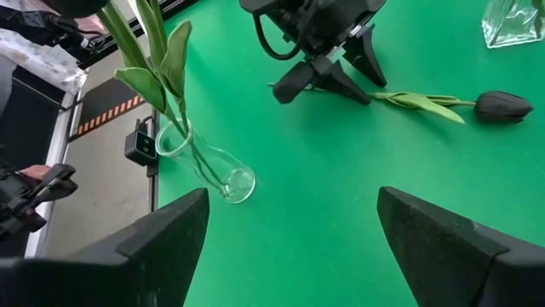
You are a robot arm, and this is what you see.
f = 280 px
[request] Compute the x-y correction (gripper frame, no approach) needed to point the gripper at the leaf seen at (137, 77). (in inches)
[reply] Left: 3.4 in, then up: 1.6 in.
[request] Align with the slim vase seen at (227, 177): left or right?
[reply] Left.
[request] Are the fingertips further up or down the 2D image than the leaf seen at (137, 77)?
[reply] Down.
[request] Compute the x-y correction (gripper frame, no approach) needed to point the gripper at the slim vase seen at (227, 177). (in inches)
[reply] Left: 3.0 in, then down: 4.9 in.
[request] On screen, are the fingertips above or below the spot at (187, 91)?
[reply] Below.
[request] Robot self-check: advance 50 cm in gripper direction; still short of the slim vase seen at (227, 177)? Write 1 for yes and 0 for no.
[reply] 0
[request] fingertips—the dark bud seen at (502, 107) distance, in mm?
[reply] 310 mm.
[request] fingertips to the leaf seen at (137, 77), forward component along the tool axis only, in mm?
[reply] 64 mm.
